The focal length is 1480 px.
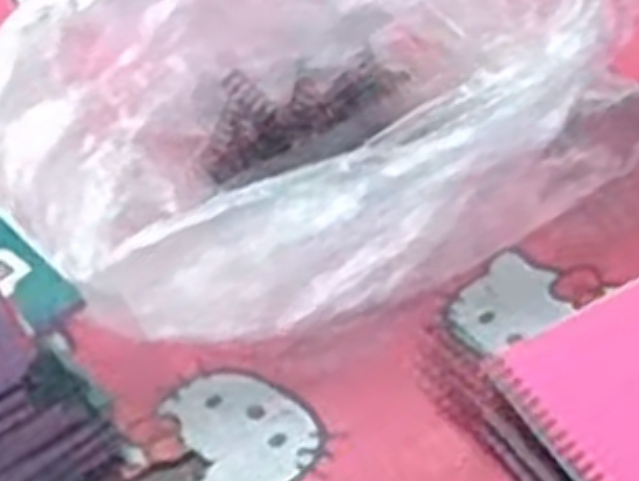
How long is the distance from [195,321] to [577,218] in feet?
0.68

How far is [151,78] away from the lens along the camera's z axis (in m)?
0.74

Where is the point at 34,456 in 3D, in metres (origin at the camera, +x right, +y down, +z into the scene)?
(-0.112, 0.085, 0.614)

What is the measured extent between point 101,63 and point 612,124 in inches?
10.40

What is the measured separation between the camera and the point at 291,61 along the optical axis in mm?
833

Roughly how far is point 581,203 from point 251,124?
7.33 inches

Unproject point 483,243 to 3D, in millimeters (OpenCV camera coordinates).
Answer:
(82, 2, 741)

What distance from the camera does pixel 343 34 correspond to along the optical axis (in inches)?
31.82

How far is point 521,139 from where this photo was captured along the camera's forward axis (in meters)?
0.69

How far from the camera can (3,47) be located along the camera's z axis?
0.74 metres

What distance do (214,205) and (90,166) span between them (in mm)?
79

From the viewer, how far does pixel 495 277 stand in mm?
734

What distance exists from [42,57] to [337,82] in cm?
16.9

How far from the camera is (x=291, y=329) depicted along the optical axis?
716mm

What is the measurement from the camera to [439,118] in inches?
26.94

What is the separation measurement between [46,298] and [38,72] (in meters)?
0.20

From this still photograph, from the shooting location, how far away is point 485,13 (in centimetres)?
76.0

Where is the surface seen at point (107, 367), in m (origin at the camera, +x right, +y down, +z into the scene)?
(-0.097, 0.058, 0.709)
